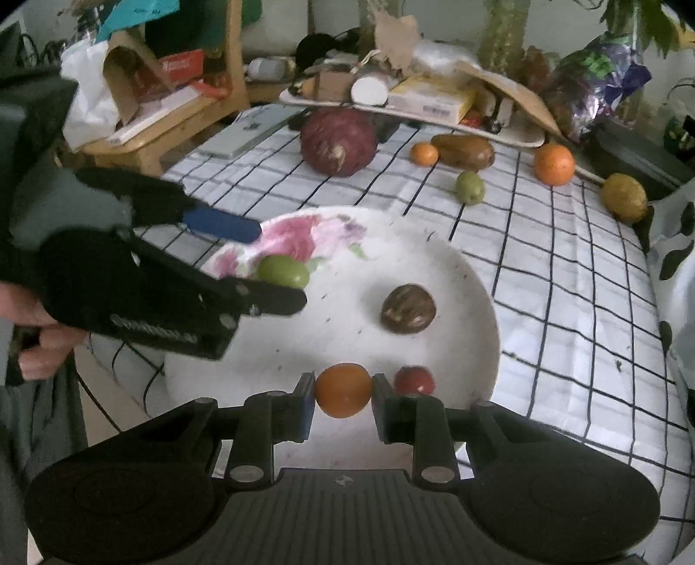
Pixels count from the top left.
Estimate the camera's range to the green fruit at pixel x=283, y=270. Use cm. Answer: approximately 21.6 centimeters
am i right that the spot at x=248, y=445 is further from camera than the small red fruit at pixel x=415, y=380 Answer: no
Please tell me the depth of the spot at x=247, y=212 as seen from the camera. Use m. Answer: approximately 0.300 meters
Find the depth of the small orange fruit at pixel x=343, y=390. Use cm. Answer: approximately 13.0 centimeters
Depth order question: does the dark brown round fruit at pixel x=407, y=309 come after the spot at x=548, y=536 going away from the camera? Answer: yes
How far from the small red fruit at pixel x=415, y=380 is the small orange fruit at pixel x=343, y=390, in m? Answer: approximately 0.054 meters
